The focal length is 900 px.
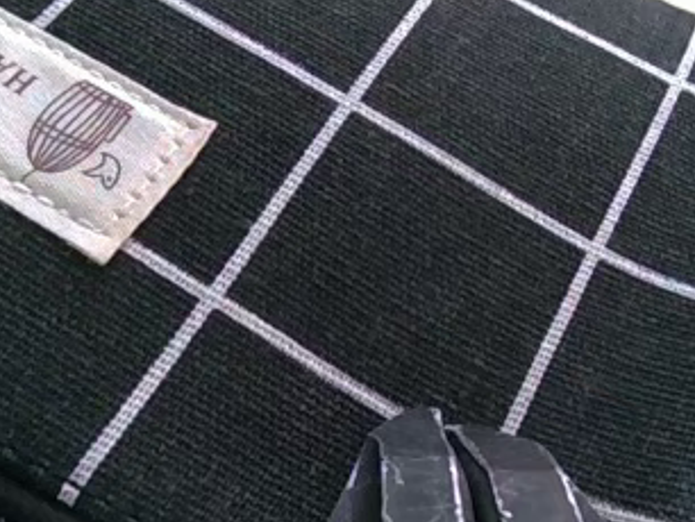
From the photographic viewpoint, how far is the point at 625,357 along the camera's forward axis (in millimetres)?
112

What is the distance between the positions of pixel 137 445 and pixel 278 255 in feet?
0.10

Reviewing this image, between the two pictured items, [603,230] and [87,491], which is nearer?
[87,491]

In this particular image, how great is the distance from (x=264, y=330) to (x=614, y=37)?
3.10 inches

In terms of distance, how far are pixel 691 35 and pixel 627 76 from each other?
0.065 ft

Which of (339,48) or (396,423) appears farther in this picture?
(339,48)

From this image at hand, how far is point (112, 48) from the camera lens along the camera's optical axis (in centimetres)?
12.7

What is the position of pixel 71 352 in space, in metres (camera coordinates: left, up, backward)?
(0.030, -0.010, -0.098)

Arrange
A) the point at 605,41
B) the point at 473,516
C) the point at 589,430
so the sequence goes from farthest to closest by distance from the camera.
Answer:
the point at 605,41 → the point at 589,430 → the point at 473,516

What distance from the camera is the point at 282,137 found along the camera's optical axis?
0.12m

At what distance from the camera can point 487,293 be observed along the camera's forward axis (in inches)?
4.52

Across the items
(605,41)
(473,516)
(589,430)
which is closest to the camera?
(473,516)

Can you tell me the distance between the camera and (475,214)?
12.1cm

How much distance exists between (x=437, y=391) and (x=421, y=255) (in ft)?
0.06

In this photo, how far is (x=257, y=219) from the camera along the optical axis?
0.376ft

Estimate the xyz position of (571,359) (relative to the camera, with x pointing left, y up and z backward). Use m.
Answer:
(-0.028, -0.012, -0.111)

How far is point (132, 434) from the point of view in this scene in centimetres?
9.4

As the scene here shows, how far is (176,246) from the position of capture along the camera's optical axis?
0.361 feet

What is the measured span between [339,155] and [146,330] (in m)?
0.04

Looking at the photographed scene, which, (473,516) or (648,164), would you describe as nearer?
(473,516)

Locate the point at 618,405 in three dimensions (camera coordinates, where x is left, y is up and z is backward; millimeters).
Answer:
(-33, -18, -107)

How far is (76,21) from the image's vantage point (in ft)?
0.42
